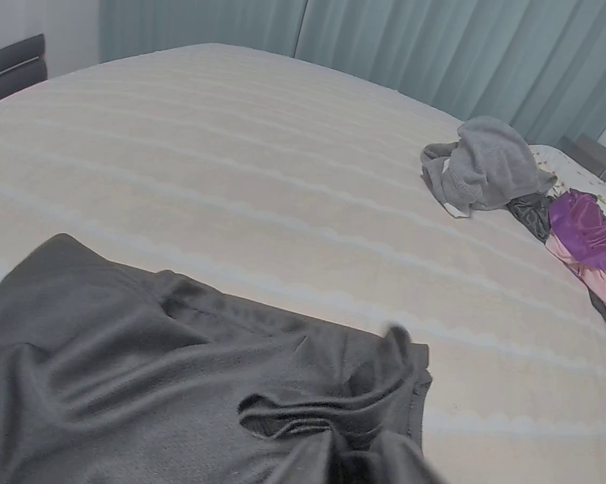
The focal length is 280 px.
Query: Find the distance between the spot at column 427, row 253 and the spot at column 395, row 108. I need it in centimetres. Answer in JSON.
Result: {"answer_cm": 67.8}
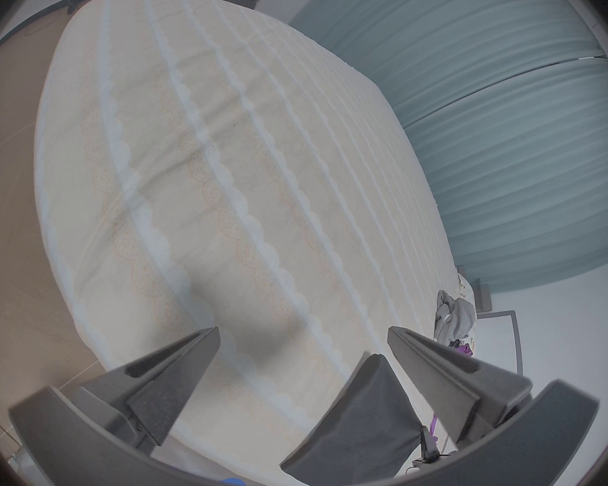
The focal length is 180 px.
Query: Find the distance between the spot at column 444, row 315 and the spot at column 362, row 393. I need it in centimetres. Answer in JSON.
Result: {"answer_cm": 48.8}
